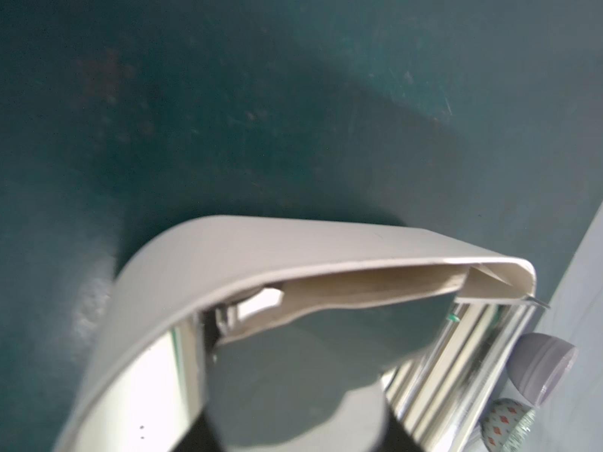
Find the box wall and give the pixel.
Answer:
(231, 254)

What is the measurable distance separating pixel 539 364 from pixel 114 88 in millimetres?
607

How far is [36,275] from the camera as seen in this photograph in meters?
0.101

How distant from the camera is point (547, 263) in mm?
397

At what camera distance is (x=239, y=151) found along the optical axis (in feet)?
0.401

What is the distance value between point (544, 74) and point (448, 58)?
0.438 ft

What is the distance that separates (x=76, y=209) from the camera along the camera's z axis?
10.0 cm

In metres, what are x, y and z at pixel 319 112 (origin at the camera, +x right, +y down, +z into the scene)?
(0.009, -0.057, 0.135)

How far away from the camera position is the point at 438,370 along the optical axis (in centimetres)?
18.9

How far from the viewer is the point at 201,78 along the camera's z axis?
10.4 cm

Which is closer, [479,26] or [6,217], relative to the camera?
[6,217]

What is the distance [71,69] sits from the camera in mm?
85

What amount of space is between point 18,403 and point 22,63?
0.135 meters

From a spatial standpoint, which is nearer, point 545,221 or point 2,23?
point 2,23

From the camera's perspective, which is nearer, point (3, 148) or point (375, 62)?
point (3, 148)

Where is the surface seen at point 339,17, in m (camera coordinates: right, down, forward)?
(0.019, -0.097, 0.123)

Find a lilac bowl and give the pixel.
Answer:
[541,360]

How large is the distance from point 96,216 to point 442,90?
0.693ft

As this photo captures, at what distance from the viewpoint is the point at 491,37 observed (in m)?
0.178
